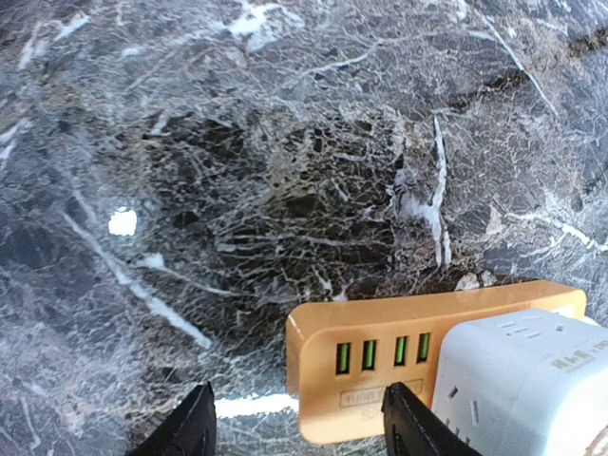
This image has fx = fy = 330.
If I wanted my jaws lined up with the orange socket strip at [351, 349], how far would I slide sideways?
It's 0.016 m to the right.
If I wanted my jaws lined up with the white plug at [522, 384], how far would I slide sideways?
It's 0.056 m to the right.
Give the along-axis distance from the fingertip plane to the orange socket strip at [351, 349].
Approximately 0.016 m.
